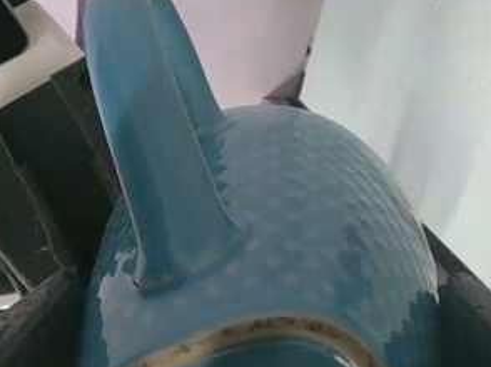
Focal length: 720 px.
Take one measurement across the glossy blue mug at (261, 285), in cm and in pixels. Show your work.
Actual span ≈ 6.2 cm
Edges: (91, 282), (435, 290)
Span in the image = sqrt((435 - 91)^2 + (290 - 282)^2) = 344 px
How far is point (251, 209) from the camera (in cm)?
12.2
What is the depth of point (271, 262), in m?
0.113
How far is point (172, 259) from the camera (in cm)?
11.4
